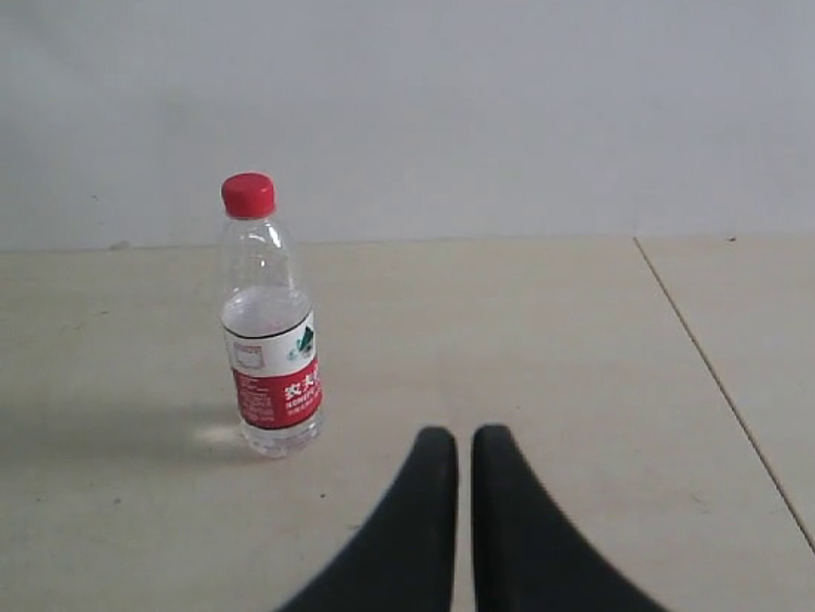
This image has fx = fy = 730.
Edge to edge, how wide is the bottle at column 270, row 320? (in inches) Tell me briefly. The bottle at column 270, row 320 is approximately 2.5 in in width.
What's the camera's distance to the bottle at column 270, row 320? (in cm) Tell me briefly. The distance between the lens and the bottle at column 270, row 320 is 51.6 cm.
